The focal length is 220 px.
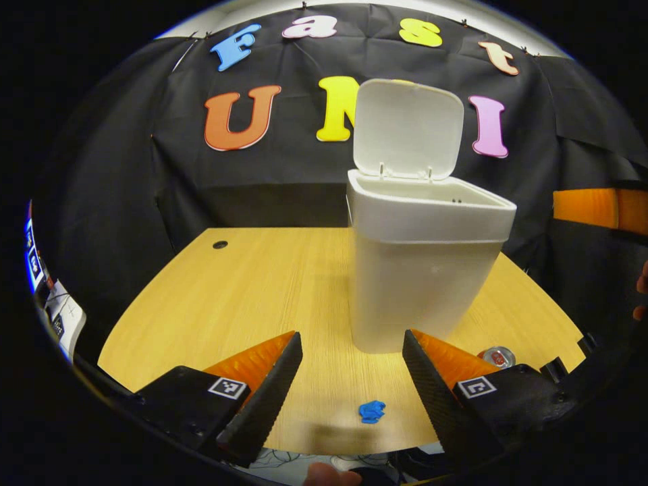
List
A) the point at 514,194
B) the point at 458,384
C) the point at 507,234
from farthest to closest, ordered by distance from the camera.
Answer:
1. the point at 514,194
2. the point at 507,234
3. the point at 458,384

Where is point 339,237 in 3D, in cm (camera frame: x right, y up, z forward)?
(4.6, 1.7, 65.3)

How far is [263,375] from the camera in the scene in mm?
85

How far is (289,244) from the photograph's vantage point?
618mm

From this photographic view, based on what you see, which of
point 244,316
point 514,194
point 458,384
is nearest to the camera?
point 458,384

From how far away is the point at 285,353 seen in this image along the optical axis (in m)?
0.110

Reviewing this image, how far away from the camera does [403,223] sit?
165 mm

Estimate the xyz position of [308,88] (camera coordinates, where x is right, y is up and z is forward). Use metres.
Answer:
(-0.080, 0.589, 0.554)

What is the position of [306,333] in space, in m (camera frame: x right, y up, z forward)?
(-0.033, -0.170, 0.332)

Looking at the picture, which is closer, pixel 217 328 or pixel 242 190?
pixel 217 328

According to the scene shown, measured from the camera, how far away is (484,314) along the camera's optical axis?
316 millimetres

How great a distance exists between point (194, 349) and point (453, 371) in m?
0.377

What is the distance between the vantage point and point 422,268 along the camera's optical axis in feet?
0.627

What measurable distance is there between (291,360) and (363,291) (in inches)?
5.16

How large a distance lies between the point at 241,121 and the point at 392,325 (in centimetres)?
79.2

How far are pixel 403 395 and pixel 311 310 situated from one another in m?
0.232

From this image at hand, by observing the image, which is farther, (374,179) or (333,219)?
(333,219)

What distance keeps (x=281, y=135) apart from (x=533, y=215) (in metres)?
1.156

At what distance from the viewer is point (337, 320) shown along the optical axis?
1.166 feet

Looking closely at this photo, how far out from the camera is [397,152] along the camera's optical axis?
313 millimetres

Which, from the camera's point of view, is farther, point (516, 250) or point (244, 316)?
point (516, 250)

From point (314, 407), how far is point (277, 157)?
756mm

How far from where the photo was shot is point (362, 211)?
0.582 ft
